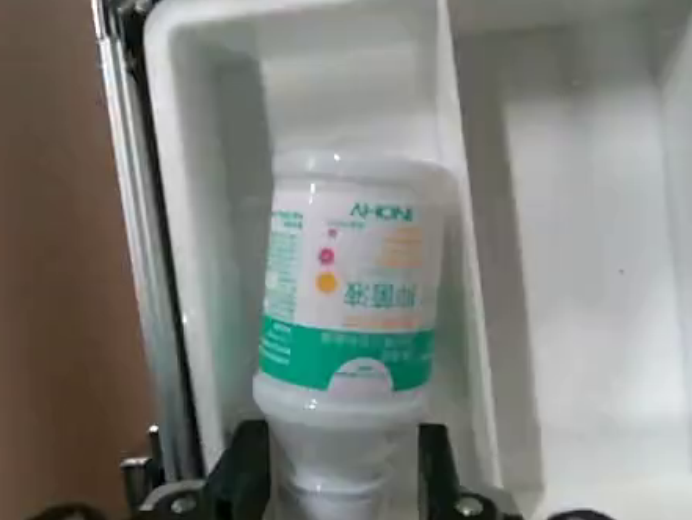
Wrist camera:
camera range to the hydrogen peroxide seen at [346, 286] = 134mm
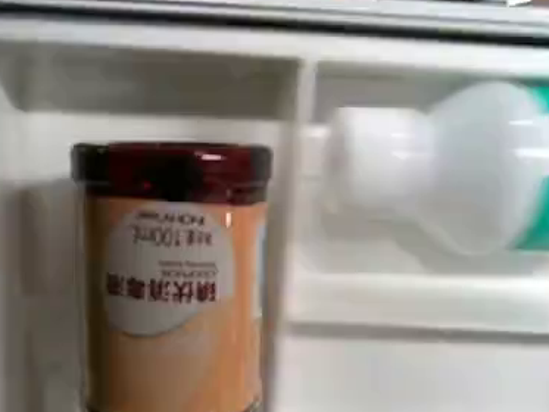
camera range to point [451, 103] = 153mm
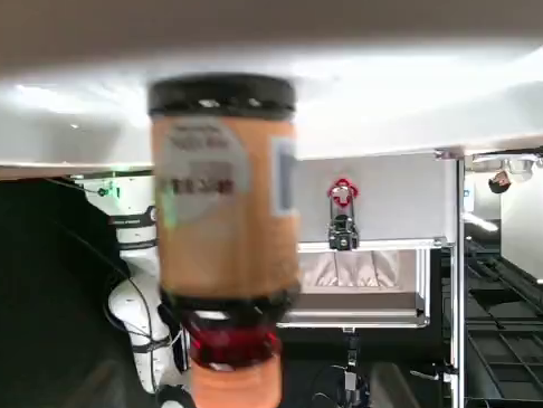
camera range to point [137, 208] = 1178mm
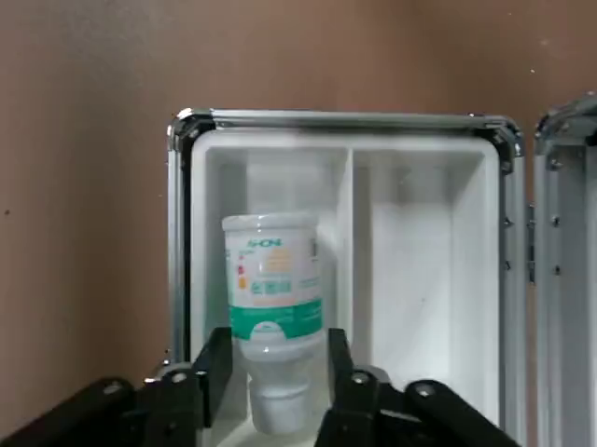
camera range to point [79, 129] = 267mm
